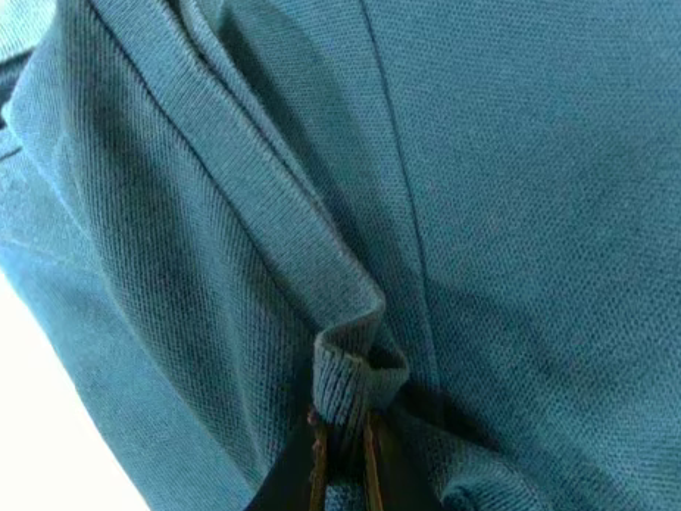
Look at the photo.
<question>Measure how far the point at (565, 37) and the T-shirt @ (550, 198) are from each other. Answer in cm. Round it.</question>
<answer>4 cm.</answer>
<question>the camera and the point at (62, 30) less than 30 cm apart? Yes or no?</question>
<answer>Yes.</answer>
<question>Depth of the point at (40, 72) minus depth of the point at (644, 486), in cm? Round it.</question>
<answer>4 cm.</answer>
<question>Who's closer to the camera, the point at (341, 52) or the point at (565, 37)?</question>
<answer>The point at (565, 37).</answer>
